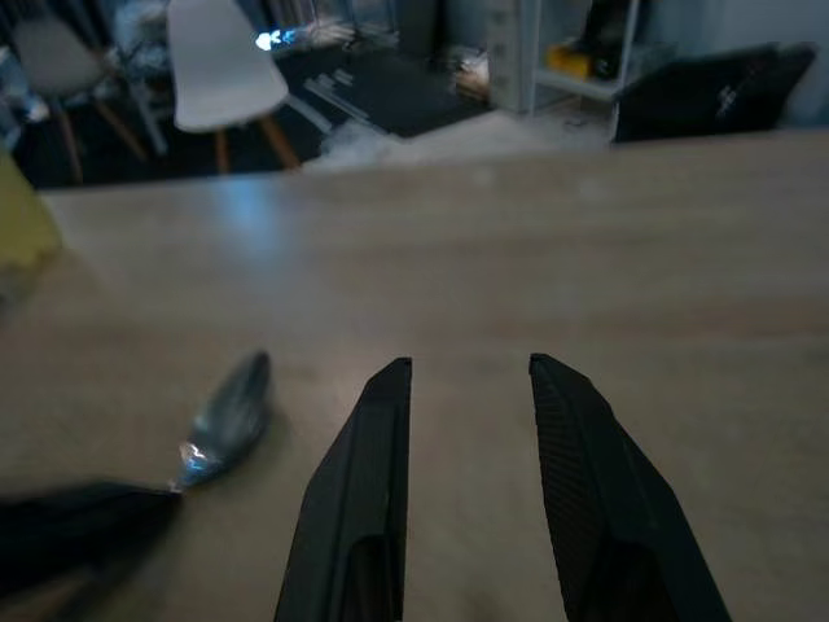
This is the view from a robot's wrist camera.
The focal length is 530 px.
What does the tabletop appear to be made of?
Light-coloured wood
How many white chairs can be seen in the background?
There are two white chairs.
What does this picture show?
A robot gripper's two dark fingers reach over a light wooden tabletop with a dark-handled spoon on the left, and chairs and other clutter sit in a dim room behind.
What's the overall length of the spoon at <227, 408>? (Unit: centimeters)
6.3
